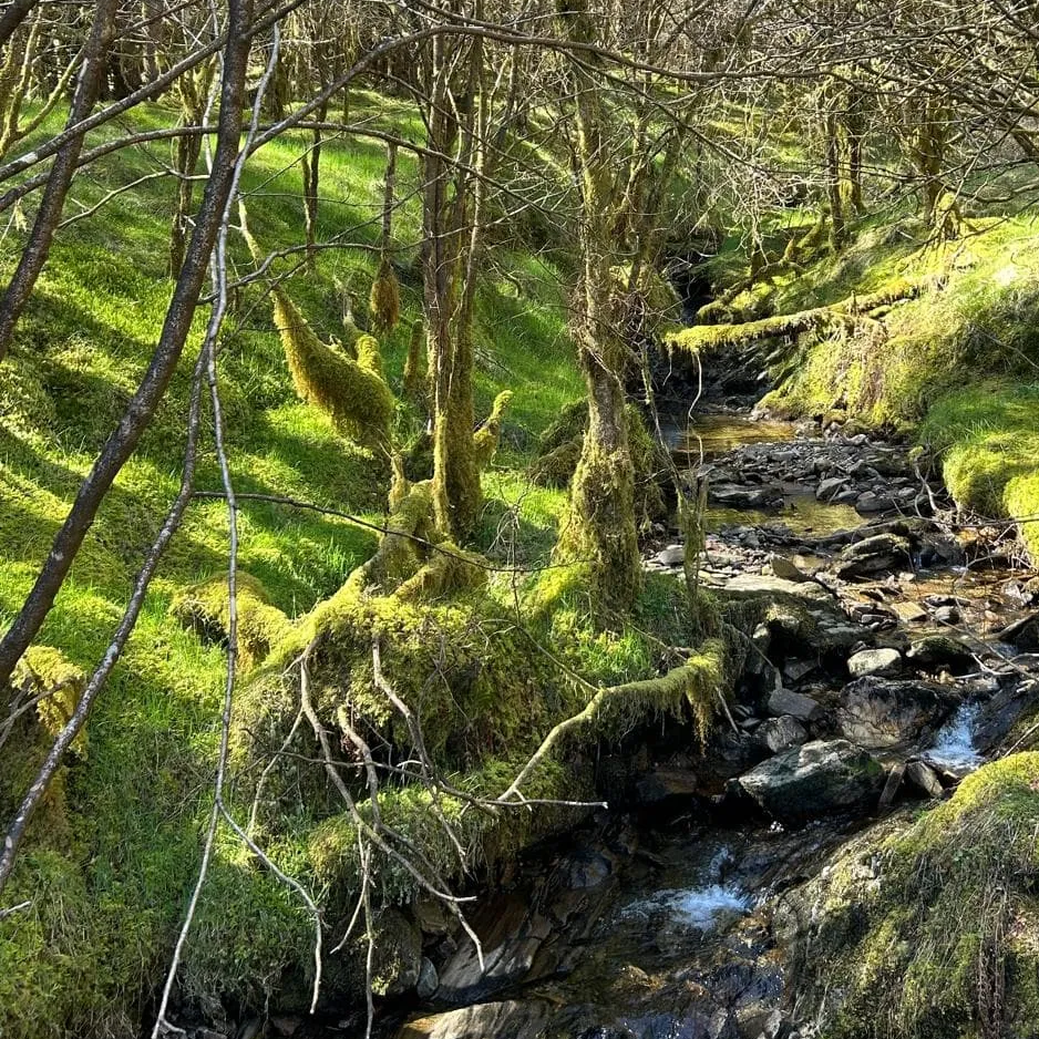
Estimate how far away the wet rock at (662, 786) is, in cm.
716.8
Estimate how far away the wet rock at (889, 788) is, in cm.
687.1
